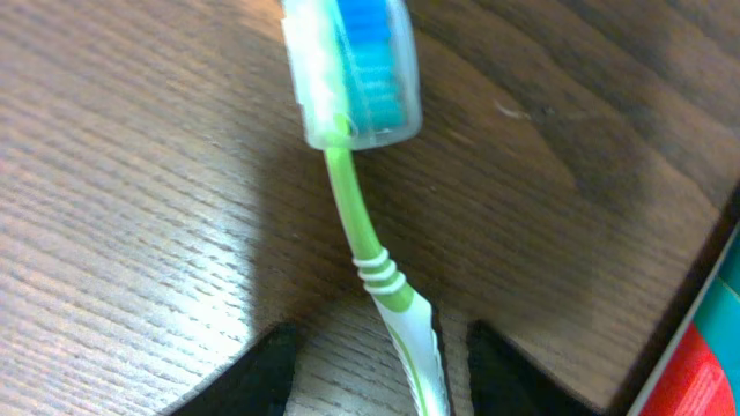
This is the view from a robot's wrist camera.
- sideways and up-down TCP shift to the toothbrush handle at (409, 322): Right by 1.0 centimeters, then up by 1.0 centimeters
